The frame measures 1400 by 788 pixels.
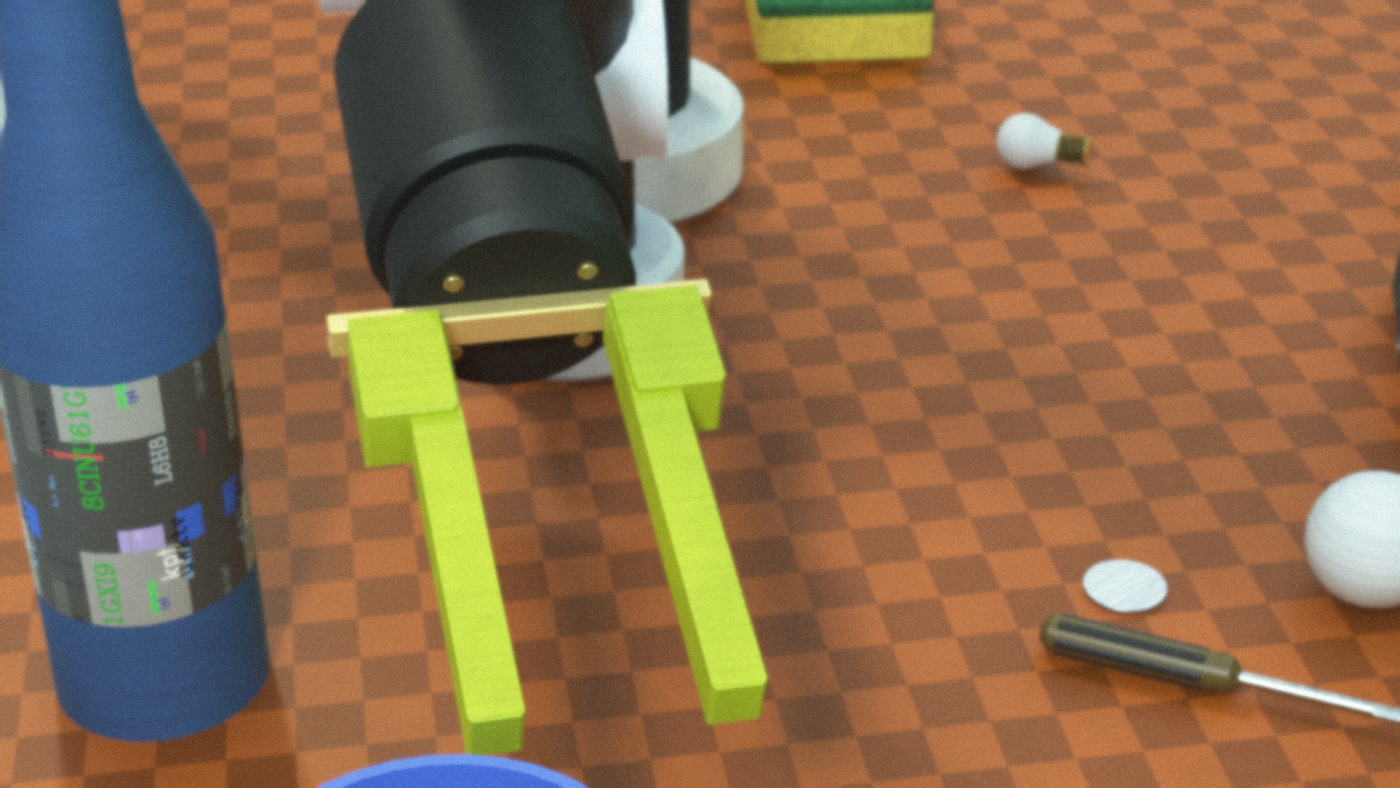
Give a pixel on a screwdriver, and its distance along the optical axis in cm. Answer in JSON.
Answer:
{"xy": [1180, 663], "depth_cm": 67.0}

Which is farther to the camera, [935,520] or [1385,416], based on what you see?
[1385,416]

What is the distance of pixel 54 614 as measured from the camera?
644 mm

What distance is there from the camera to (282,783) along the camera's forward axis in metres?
0.644

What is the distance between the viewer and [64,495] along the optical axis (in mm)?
615

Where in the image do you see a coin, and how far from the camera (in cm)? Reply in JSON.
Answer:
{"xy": [1124, 587], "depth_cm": 71.1}

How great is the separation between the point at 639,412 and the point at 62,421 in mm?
147

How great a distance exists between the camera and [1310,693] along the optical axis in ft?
2.170

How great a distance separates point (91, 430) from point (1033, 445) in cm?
31.4

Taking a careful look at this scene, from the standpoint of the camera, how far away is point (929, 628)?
2.291 ft

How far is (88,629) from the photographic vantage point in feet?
2.096

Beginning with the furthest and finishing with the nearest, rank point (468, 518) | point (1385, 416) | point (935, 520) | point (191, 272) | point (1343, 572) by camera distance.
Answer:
point (1385, 416), point (935, 520), point (1343, 572), point (191, 272), point (468, 518)

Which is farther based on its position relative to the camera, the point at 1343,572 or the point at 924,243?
the point at 924,243

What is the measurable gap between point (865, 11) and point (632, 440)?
462 mm

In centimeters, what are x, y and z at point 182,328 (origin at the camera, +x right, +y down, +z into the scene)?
(-12.9, -1.6, 60.0)

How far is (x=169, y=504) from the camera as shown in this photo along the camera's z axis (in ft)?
2.035

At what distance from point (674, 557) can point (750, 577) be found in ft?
0.552

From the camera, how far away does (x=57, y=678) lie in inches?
26.08

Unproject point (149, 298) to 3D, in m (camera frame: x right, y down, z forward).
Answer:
(-0.135, -0.023, 0.589)
